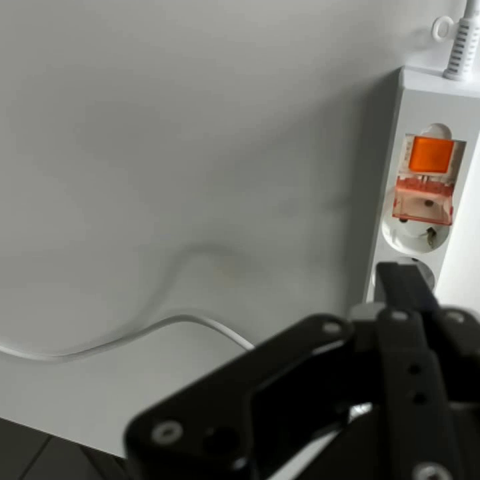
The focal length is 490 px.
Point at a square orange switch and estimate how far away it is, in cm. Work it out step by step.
Location: (432, 149)
Edge pixels: (411, 153), (451, 158)
Span in pixels = √((451 - 411)² + (158 - 153)²) = 40 px
Real span ≈ 2.2 cm
Distance = focal length · real span / span in pixels = 490 · 2.2 / 40 = 26.9 cm
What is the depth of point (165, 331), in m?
0.458
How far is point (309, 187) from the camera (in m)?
0.343
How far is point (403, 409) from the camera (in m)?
0.085
